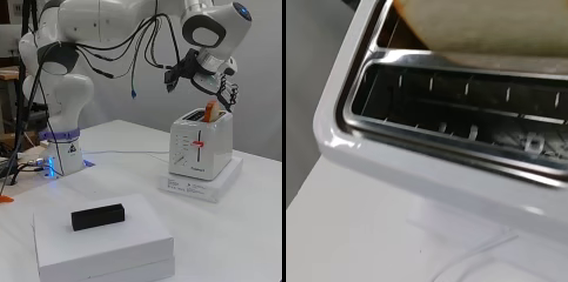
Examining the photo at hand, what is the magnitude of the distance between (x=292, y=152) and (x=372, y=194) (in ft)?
1.894

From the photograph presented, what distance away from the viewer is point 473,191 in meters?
0.165

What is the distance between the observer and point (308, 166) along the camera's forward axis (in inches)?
40.11

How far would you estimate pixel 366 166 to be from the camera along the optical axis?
20.5cm

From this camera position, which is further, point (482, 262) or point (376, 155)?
point (482, 262)

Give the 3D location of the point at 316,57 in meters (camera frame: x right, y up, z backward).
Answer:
(-0.326, 0.247, -1.052)

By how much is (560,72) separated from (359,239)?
0.366m

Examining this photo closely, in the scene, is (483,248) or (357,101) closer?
(357,101)

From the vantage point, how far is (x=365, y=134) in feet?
0.689

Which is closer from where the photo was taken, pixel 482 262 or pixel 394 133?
pixel 394 133

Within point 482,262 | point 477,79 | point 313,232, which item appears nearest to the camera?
point 477,79

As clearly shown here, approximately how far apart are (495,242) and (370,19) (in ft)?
0.809

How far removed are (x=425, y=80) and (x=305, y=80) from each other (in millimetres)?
879

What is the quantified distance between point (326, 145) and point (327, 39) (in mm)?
957

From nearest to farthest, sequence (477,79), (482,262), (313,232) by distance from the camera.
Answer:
(477,79), (482,262), (313,232)

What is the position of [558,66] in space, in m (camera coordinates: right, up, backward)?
(0.060, 0.034, -0.165)

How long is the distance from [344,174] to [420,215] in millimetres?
151

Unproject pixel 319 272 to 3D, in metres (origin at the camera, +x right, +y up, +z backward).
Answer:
(-0.140, -0.172, -0.470)

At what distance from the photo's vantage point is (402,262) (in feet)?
1.356

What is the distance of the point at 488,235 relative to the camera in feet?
1.212

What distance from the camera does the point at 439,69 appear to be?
20.2 cm

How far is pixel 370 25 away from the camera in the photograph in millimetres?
239

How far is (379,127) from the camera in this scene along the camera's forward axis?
206 mm
